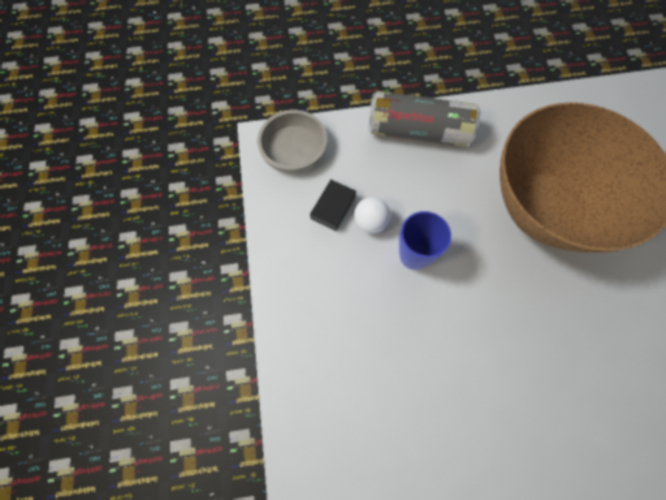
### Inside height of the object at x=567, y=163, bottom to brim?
3 in.

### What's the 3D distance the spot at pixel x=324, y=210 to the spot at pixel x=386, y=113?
6 in.

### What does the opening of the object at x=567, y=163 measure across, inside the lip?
7 in.

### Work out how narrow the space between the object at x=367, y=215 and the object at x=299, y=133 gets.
3 in.

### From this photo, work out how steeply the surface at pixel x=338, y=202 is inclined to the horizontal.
1°.

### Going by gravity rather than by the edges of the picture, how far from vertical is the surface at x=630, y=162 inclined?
23°.

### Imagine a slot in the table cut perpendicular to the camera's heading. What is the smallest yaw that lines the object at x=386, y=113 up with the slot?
9°.

